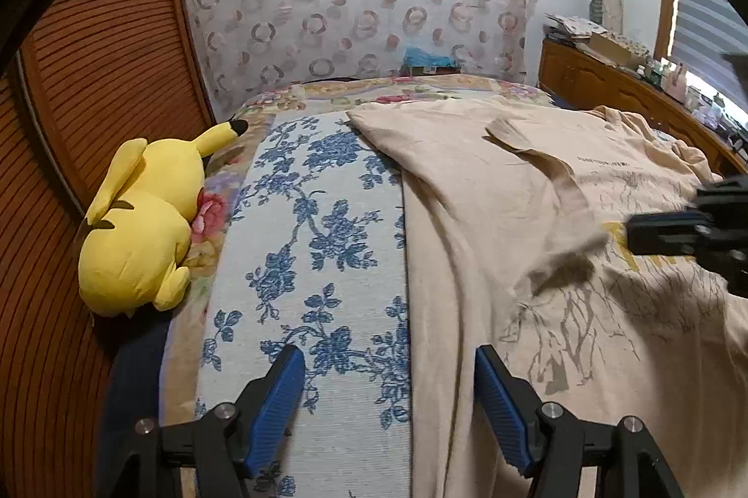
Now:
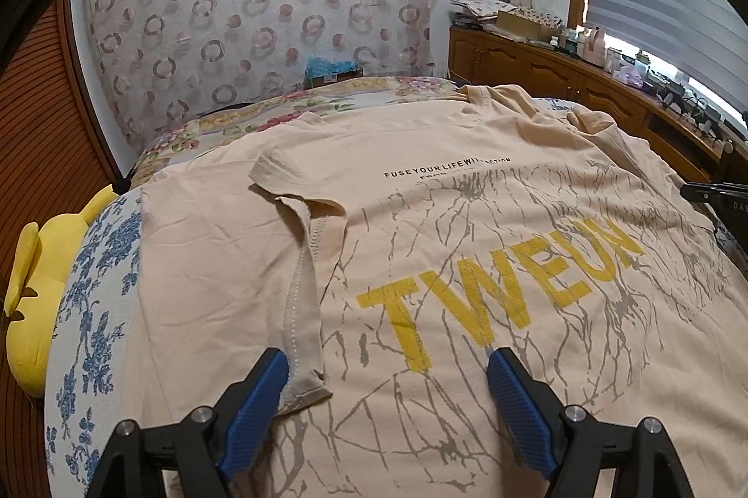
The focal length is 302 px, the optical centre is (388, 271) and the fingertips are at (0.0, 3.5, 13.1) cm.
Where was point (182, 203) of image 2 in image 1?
[425, 132]
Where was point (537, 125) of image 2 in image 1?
[657, 149]
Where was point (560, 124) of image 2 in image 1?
[671, 151]
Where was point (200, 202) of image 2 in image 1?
[442, 136]
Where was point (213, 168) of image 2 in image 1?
[435, 114]
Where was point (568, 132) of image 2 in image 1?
[678, 159]
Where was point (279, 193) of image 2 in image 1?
[521, 148]
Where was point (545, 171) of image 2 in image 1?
[667, 182]
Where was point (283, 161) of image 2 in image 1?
[515, 127]
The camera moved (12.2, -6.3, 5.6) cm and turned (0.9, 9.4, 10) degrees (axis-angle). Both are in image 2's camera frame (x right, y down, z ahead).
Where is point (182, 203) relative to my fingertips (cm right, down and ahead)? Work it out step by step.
Same point in image 1: (425, 132)
Lens distortion: too large to triangulate
Estimated depth ≈ 18.0 cm
Right of the camera ≈ -15.1 cm
Down from the camera ≈ -5.0 cm
From the fingertips = (right, down, depth) - fingertips = (-15.1, -5.0, 18.0) - (0.0, 3.5, 13.1) = (-15.1, -8.5, 4.9) cm
If I closed now, would that point be between the fingertips? no
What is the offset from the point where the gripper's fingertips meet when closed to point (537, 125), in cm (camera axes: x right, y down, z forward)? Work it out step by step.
Same point in image 1: (657, 149)
Lens distortion: too large to triangulate
Estimated depth ≈ 23.1 cm
Right of the camera ≈ 13.9 cm
Down from the camera ≈ -13.5 cm
From the fingertips = (right, down, depth) - fingertips = (13.9, -13.5, 23.1) - (0.0, 3.5, 13.1) = (13.9, -17.0, 10.0) cm
If I closed now, would that point be between the fingertips? no
